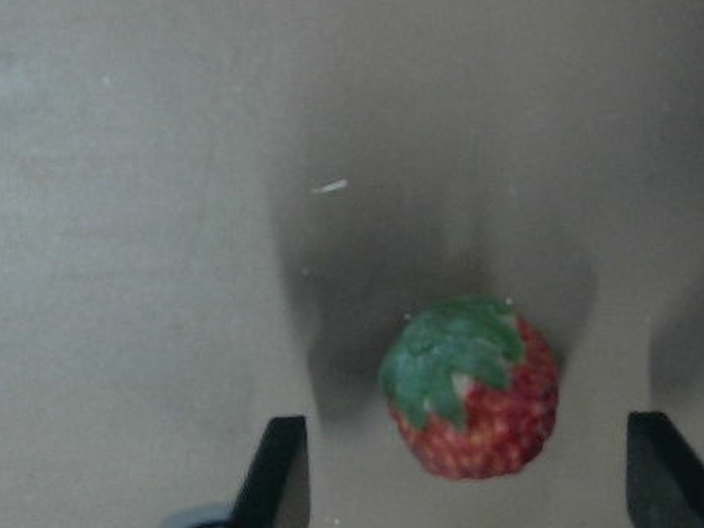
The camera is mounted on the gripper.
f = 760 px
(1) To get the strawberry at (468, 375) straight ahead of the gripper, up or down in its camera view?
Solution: up
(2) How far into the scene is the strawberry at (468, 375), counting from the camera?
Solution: 130 millimetres
